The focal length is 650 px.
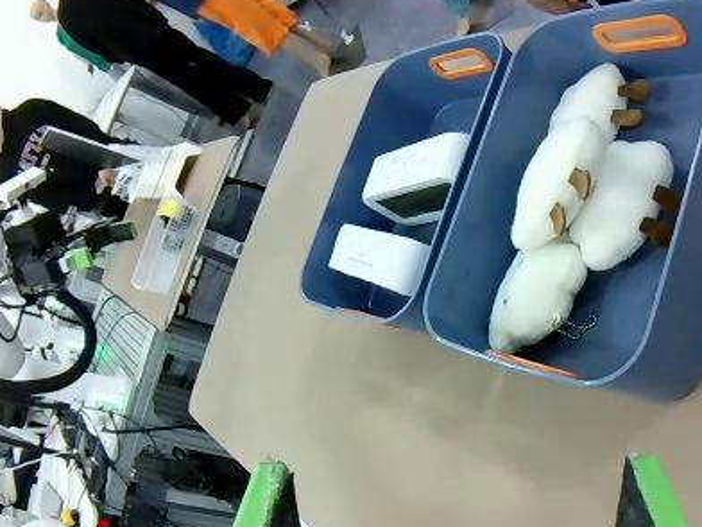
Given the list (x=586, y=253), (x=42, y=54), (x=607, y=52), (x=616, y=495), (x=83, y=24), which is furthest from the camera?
(x=42, y=54)

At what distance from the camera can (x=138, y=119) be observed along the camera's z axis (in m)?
4.414

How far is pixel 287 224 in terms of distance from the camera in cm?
97.2

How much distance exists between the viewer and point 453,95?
2.293ft

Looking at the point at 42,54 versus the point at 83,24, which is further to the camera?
the point at 42,54

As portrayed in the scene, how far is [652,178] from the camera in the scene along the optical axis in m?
0.418

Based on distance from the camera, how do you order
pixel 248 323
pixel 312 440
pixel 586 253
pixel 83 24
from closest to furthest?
pixel 586 253 < pixel 312 440 < pixel 248 323 < pixel 83 24

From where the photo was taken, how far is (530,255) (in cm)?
46.4

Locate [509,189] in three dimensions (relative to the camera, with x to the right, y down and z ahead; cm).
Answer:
(12.8, -6.2, 52.0)

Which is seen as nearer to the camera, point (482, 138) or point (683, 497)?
point (683, 497)

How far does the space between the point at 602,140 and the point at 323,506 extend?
18.35 inches

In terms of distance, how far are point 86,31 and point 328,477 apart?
3507mm

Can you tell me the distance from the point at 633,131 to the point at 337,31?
322.3cm

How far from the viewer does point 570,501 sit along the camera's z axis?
43.0 cm

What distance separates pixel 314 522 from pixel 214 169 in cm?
145.9

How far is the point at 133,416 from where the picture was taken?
1.847 meters

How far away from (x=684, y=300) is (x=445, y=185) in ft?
0.861

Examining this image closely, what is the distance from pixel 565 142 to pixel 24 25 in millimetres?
5131

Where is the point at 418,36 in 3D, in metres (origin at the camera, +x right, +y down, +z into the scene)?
(0.282, -1.026, 2.821)

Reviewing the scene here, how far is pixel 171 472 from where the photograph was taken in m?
2.360

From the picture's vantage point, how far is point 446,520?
1.705 feet

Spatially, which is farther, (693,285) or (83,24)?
(83,24)

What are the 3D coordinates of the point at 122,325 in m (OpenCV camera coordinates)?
(-0.804, 0.204, 2.192)
